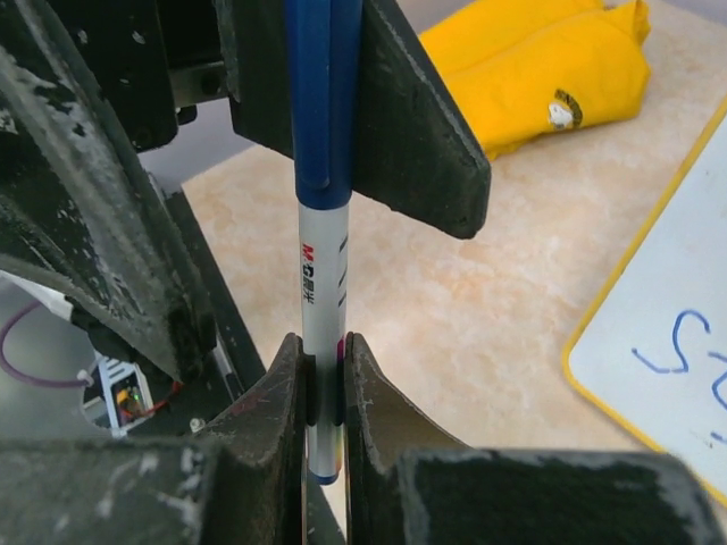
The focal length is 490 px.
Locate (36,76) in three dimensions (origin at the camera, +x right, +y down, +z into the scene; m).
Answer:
(-0.040, -0.024, 0.059)

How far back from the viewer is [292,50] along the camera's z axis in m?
0.078

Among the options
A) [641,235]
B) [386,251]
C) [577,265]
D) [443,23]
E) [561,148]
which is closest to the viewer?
[641,235]

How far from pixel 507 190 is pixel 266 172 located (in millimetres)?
303

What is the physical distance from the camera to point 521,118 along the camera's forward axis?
0.553 meters

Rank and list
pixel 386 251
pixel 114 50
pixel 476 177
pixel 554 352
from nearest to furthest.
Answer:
pixel 476 177, pixel 114 50, pixel 554 352, pixel 386 251

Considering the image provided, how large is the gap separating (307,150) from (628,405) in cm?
36.7

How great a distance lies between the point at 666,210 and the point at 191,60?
1.039 feet

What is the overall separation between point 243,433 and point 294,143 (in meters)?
0.051

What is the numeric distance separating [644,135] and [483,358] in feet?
1.083

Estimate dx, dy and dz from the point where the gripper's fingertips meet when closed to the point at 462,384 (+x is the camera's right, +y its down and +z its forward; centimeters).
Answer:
(9.7, 7.7, 28.6)

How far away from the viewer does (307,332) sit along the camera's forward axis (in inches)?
4.61

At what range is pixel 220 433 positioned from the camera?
0.078 meters

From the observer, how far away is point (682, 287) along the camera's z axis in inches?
12.99

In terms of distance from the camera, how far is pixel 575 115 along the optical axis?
0.551 m

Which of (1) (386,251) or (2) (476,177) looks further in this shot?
(1) (386,251)

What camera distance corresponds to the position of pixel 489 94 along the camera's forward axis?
571 mm

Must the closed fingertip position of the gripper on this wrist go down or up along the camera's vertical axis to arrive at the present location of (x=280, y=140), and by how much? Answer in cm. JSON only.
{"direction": "up", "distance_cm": 5.2}

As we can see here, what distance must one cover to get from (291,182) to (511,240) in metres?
0.280

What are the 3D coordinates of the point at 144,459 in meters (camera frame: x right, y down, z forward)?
(-0.015, 0.013, 0.033)

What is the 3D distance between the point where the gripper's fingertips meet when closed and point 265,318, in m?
0.377

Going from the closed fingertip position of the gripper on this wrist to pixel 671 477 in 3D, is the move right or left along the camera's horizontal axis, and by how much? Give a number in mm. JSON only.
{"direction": "right", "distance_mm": 31}

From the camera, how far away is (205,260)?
0.575 meters

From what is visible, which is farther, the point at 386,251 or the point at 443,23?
the point at 443,23

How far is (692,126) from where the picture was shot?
1.815ft

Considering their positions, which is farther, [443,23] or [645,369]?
[443,23]

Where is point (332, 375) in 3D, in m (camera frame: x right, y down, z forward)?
(-0.008, 0.025, 0.118)
